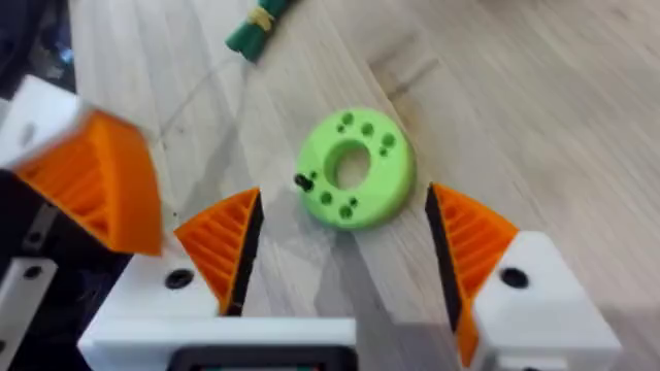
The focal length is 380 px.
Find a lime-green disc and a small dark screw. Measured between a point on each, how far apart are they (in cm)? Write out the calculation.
Lime-green disc: at (352, 207), depth ≈ 26.0 cm
Small dark screw: at (301, 180), depth ≈ 27.3 cm
Offset in the image plane ≈ 4.0 cm
Depth offset = 27.3 - 26.0 = 1.3 cm
Straight-line distance = √(offset in the image plane² + depth offset²) = √(4.0² + 1.3²) = 4.2 cm
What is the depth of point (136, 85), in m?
0.459
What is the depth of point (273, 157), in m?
0.329
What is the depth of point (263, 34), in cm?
36.3
